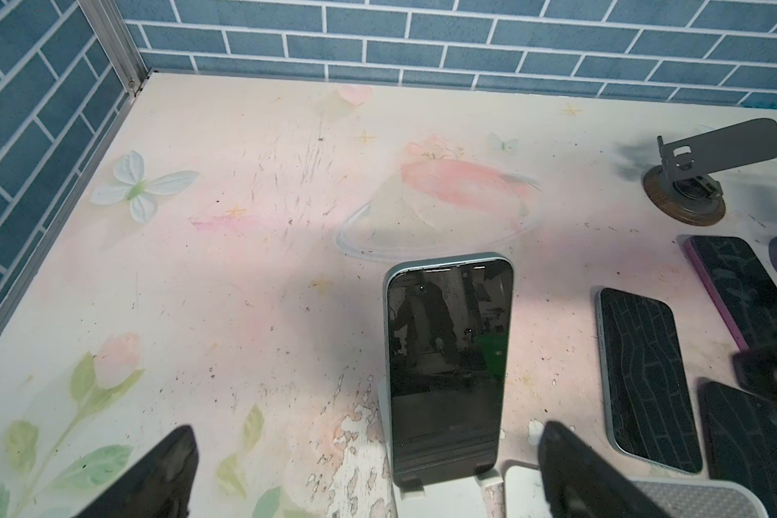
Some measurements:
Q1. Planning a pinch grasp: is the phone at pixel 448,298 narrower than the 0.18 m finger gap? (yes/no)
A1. yes

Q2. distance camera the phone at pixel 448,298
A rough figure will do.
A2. 0.18 m

